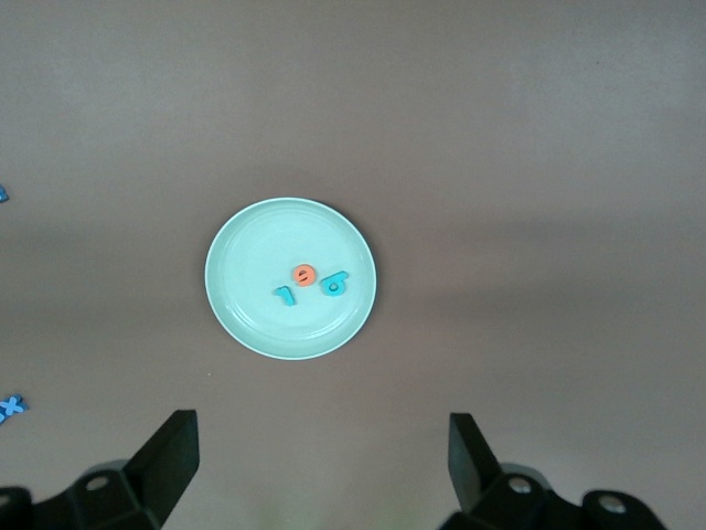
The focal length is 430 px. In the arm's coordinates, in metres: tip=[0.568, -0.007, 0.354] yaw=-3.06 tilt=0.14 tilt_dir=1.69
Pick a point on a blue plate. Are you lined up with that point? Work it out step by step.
Blue plate: pixel (290, 267)
Spot straight below the gripper: (341, 241)
Gap right in the picture ≈ -0.062 m
Gap up in the picture ≈ -0.031 m
Picture right, in the arm's axes = (cos(yaw), sin(yaw)) = (cos(-3.06), sin(-3.06)) = (-0.997, -0.082)
Picture up, in the arm's axes = (-sin(yaw), cos(yaw)) = (0.082, -0.997)
Move = gap right × picture right + gap up × picture up = -0.062 × (-0.997, -0.082) + (-0.031) × (0.082, -0.997) = (0.059, 0.036) m
Goal = tip + move = (0.568, -0.007) + (0.059, 0.036) = (0.627, 0.029) m
Length of the move = √(0.059² + 0.036²) = 0.069 m
Lined up (within 0.02 m)? 0.069 ≥ 0.02, so no
